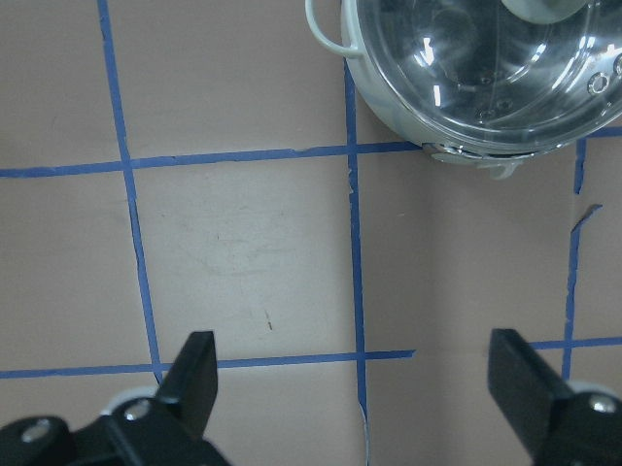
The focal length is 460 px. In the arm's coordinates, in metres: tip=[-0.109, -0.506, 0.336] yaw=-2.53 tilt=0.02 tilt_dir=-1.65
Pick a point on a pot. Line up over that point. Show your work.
Pot: pixel (493, 84)
Spot straight below the gripper: (332, 208)
Offset right in the picture ≈ 0.147 m
Offset up in the picture ≈ 0.119 m
Picture right, in the arm's axes = (cos(yaw), sin(yaw)) = (cos(-2.53), sin(-2.53)) = (-0.819, -0.574)
Picture up, in the arm's axes = (-sin(yaw), cos(yaw)) = (0.574, -0.819)
Move = offset right × picture right + offset up × picture up = 0.147 × (-0.819, -0.574) + 0.119 × (0.574, -0.819) = (-0.052, -0.182) m
Goal = tip + move = (-0.109, -0.506) + (-0.052, -0.182) = (-0.161, -0.688) m
Distance to move = √((-0.052)² + (-0.182)²) = 0.189 m
Lined up to begin with (within 0.02 m)? 0.189 ≥ 0.02, so no
